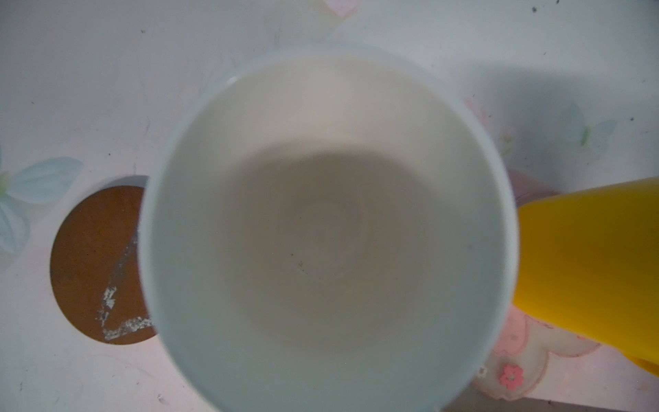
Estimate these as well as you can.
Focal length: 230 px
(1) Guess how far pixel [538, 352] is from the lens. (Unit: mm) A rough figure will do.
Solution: 177 mm
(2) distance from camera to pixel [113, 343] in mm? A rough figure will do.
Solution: 173 mm
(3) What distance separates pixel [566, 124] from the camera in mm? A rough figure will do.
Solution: 189 mm
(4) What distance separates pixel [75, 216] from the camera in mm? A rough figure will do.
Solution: 180 mm
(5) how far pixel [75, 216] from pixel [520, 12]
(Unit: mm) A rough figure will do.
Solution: 393 mm
